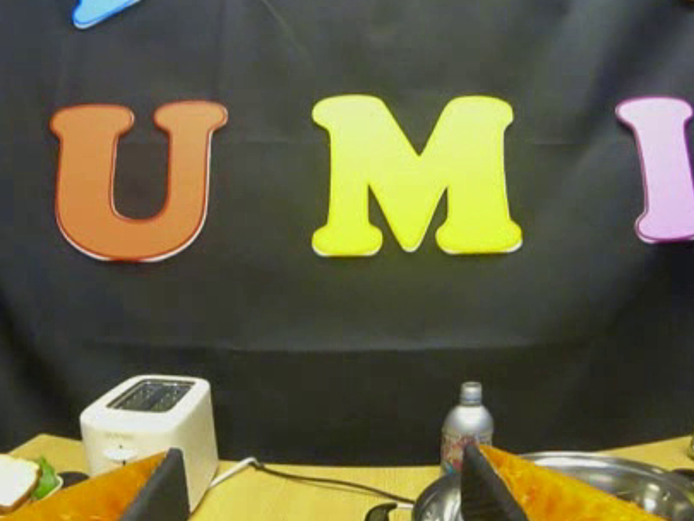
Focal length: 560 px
### Does the camera see the point at x=237, y=209 at a greater distance than the white toaster near x=149, y=427?
(A) No
(B) Yes
B

### How far is the bottle near x=465, y=427 from me, looking through this camera?
(A) 15 cm
(B) 8 cm
(C) 30 cm
(D) 59 cm
D

### Which is more close to camera, the point at x=132, y=113 or the point at x=100, y=448?
(A) the point at x=100, y=448
(B) the point at x=132, y=113
A

### Where along the depth axis is the point at x=439, y=410, counting from the camera?
(A) 85 cm
(B) 42 cm
A

### Does the point at x=430, y=360 sit beyond the 40 cm mark from the camera?
(A) No
(B) Yes
B

### Depth estimate for the point at x=323, y=381, please.
(A) 85 cm
(B) 173 cm
A

### I'm wondering how far the white toaster near x=149, y=427 is from the point at x=237, y=209.
(A) 43 cm
(B) 20 cm
A

